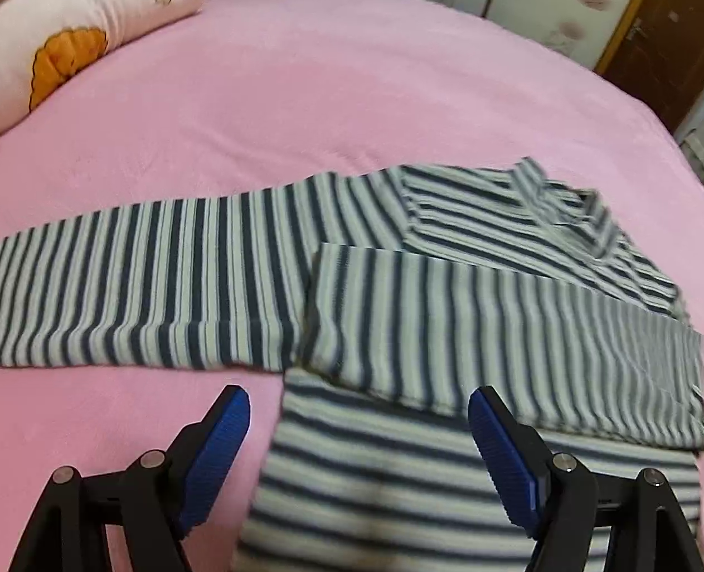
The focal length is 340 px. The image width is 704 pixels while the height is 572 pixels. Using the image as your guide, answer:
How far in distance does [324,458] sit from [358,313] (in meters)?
0.09

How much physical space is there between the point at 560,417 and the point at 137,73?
2.145 ft

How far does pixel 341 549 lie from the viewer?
0.14m

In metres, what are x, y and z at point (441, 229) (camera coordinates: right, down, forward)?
(0.072, -0.046, 0.268)

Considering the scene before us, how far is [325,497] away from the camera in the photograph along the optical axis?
0.16 m

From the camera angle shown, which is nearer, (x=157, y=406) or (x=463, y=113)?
(x=157, y=406)

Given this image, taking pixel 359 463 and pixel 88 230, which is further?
pixel 88 230

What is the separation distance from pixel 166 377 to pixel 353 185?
206 millimetres

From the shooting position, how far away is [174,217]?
0.777ft

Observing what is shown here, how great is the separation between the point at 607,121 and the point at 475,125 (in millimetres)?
555

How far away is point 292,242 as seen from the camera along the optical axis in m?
0.24

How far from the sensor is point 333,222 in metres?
0.25

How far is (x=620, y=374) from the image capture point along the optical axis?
0.22m

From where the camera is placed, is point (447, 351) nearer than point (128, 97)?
Yes

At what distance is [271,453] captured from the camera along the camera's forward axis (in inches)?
6.41

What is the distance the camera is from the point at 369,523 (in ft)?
0.50

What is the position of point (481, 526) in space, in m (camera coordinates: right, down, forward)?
(0.076, 0.139, 0.155)

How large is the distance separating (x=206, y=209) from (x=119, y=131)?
7.59 inches

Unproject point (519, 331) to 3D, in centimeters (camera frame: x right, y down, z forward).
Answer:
(12.0, 3.2, 22.4)

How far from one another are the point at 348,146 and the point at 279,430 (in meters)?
0.26

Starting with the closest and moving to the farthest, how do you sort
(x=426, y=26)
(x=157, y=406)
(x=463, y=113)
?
(x=157, y=406) → (x=463, y=113) → (x=426, y=26)

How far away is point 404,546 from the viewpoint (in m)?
0.15

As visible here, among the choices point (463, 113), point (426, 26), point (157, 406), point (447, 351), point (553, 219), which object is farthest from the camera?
point (426, 26)
